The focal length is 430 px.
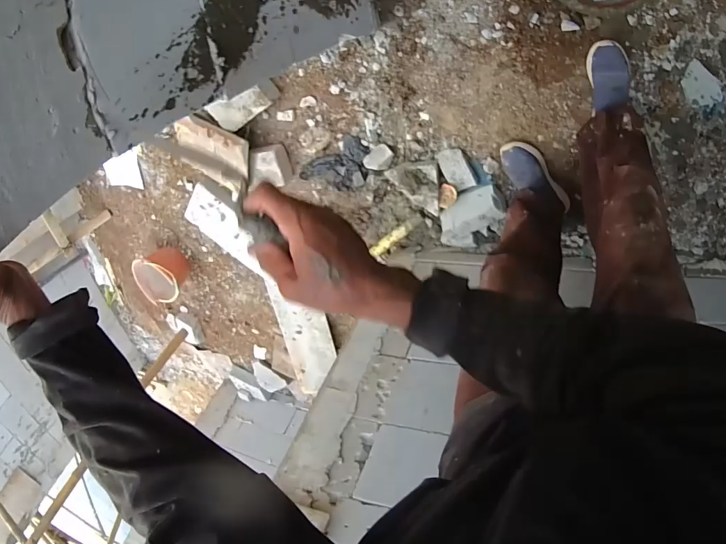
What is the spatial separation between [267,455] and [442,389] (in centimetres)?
145.2

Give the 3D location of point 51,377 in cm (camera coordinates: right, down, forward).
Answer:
(-27.4, 10.0, 29.5)

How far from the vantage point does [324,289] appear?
35.7 cm

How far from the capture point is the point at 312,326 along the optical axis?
5.764 ft

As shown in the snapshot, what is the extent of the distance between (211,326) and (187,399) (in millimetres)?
1206

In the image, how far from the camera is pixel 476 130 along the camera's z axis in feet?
3.550

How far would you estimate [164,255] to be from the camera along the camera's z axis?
1748mm

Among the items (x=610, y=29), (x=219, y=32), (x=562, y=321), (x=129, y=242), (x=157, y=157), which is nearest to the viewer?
(x=562, y=321)

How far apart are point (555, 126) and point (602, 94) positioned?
204mm

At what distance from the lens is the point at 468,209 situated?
1.192 meters

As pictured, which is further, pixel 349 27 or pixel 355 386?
pixel 355 386

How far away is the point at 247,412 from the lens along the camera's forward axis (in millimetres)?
2307

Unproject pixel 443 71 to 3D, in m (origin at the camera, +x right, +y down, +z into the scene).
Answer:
(0.208, -0.522, 1.012)

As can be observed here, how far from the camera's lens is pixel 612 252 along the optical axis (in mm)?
557

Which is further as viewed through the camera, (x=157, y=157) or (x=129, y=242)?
(x=129, y=242)

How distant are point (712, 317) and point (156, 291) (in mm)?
2140

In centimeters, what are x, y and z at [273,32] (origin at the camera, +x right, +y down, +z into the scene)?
(-14.8, -38.0, 59.8)

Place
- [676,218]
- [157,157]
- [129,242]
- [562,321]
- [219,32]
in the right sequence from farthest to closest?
[129,242]
[157,157]
[676,218]
[219,32]
[562,321]

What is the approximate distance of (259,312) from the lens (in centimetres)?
186.9

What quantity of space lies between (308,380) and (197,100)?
61.13 inches

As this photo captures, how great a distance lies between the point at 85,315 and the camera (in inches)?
12.89

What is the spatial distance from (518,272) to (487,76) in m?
0.548

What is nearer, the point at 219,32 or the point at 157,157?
the point at 219,32
